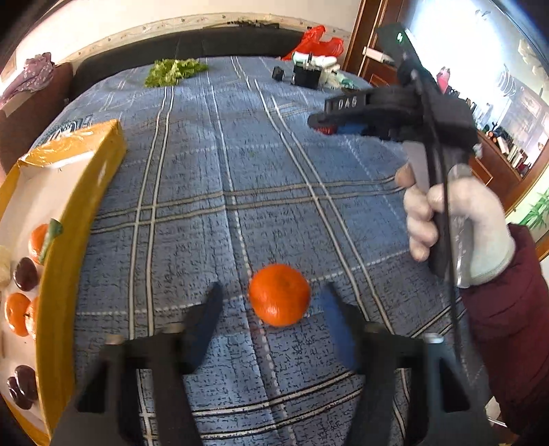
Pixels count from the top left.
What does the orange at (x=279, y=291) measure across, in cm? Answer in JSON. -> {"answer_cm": 3}
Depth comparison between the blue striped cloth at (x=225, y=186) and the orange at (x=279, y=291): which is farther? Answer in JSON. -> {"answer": "blue striped cloth"}
